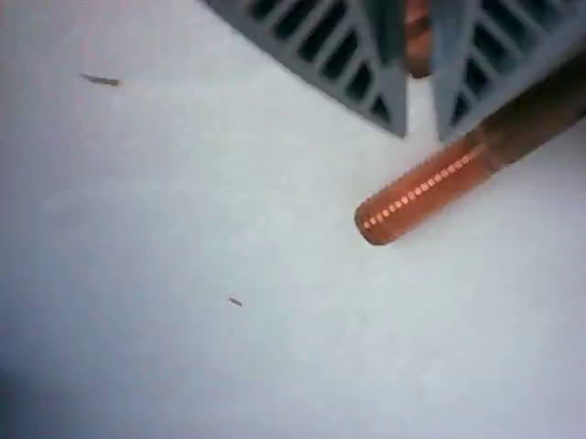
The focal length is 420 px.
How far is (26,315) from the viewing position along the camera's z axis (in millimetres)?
157

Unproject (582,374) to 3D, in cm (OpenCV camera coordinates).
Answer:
(12.5, 6.7, 17.2)

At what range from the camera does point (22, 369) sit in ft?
0.499

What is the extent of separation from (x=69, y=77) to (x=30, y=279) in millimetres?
91

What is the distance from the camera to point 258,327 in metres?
0.165

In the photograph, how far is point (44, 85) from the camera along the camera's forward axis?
18.7 centimetres

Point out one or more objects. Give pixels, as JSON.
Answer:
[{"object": "copper bolt", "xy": [416, 192]}, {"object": "white paper", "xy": [183, 275]}]

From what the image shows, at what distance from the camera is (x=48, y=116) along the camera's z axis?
0.182m

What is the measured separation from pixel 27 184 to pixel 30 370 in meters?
0.074

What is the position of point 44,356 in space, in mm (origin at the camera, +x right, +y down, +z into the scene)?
(-88, 52, 153)

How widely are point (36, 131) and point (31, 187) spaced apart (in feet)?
0.085

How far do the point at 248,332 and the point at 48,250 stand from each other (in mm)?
85

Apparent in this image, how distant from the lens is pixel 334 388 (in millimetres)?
161

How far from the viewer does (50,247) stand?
0.166 m

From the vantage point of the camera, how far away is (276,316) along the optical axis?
0.166 meters
